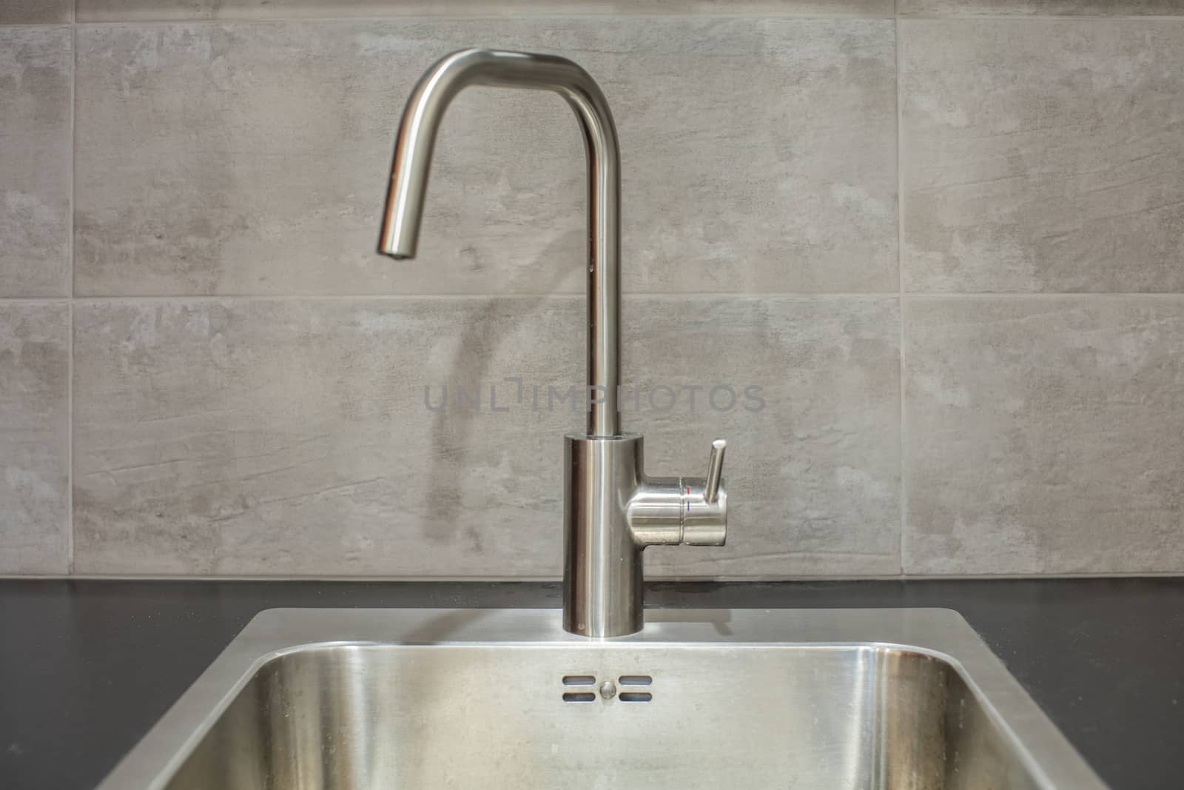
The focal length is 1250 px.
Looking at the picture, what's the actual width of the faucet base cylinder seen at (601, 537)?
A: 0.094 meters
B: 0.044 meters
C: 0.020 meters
B
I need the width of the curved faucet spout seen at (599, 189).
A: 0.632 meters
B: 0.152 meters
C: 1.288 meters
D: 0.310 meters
B
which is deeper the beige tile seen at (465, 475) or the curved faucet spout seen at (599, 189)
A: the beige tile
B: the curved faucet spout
A
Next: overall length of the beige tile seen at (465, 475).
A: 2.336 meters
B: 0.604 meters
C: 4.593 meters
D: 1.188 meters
B
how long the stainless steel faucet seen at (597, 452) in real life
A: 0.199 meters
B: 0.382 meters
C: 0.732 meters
B
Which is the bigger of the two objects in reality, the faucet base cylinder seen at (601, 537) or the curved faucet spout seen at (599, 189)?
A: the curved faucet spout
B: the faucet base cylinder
A
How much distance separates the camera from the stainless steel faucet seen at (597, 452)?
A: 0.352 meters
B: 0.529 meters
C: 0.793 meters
C
